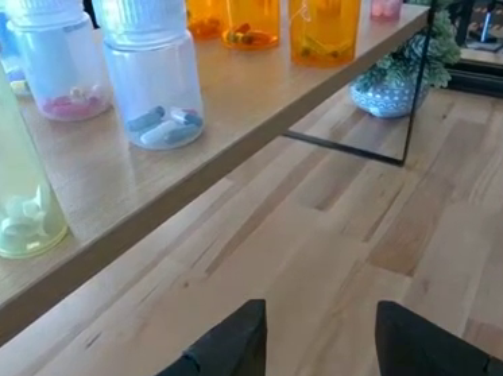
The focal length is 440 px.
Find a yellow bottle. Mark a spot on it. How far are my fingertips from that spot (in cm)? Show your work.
Where the fingertips would meet: pixel (329, 322), depth ≈ 11.0 cm
Yellow bottle: pixel (320, 38), depth ≈ 25.1 cm
Ahead = object depth - fingertip depth = 25.1 - 11.0 = 14.1 cm
Right of the fingertips ≈ 0.8 cm
Down from the fingertips ≈ -13.9 cm
Distance = √(ahead² + right² + down²) = √(14.1² + 0.8² + (-13.9)²) = 19.8 cm
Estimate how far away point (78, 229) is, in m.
0.14
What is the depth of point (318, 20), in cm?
24.8
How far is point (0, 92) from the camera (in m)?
0.11
